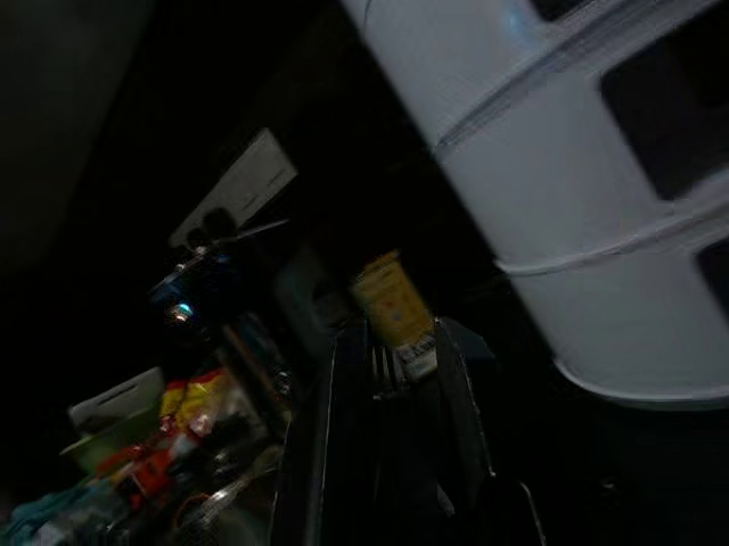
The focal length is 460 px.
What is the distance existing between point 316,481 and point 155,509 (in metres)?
0.657

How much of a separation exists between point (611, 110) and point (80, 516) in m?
0.775

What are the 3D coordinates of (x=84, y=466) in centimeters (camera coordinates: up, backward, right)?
(-42.7, -97.1, -59.9)

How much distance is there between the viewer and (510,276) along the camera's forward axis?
1.052ft

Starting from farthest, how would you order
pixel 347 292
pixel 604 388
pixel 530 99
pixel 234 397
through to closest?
1. pixel 234 397
2. pixel 347 292
3. pixel 604 388
4. pixel 530 99

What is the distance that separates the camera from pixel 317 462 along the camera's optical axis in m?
0.068

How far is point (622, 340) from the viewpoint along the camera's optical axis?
0.864 ft

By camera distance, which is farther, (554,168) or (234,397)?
(234,397)

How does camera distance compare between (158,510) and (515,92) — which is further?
(158,510)

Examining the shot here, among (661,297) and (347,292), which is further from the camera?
(347,292)

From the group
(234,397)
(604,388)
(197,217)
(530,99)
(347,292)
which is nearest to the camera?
(530,99)

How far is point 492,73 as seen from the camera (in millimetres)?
243

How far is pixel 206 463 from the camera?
60.5 cm

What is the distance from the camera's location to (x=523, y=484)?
0.199ft

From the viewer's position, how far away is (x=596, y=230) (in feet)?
0.808

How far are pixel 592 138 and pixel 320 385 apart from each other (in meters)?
0.208

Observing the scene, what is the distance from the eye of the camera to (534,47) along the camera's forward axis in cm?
22.6

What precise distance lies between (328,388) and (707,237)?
0.227 metres

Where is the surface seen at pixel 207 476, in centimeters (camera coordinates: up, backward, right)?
(-26.8, -58.5, -20.3)

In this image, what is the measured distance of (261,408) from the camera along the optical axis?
0.485 meters

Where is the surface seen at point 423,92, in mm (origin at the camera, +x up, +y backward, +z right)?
(107, -282, 35)

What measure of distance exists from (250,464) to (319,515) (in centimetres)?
55.5

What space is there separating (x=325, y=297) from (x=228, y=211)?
1.099 ft
